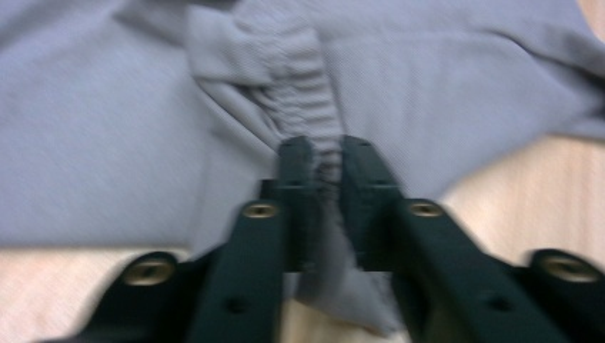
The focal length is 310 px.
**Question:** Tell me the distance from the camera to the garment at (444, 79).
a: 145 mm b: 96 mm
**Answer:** a

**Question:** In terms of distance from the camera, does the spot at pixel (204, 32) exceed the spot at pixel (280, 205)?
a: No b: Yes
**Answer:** b

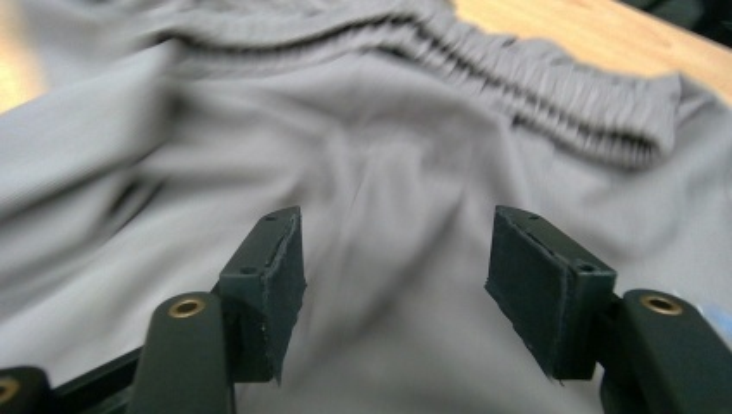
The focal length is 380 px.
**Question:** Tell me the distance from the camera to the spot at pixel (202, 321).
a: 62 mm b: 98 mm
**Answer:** a

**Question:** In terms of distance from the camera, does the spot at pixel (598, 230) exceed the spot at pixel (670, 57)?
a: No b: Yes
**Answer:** a

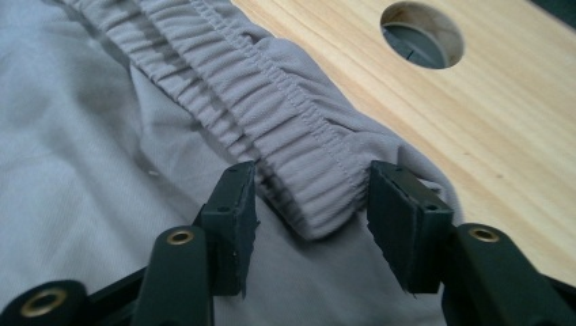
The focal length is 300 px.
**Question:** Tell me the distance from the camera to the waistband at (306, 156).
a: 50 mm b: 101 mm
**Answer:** b

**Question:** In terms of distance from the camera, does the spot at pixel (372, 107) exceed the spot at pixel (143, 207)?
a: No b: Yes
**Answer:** b

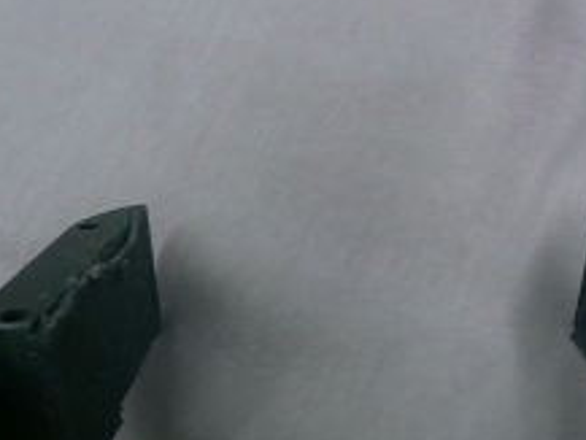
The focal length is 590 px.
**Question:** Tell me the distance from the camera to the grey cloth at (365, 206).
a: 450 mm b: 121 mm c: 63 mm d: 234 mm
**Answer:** b

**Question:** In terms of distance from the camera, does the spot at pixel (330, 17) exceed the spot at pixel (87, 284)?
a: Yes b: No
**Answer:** a

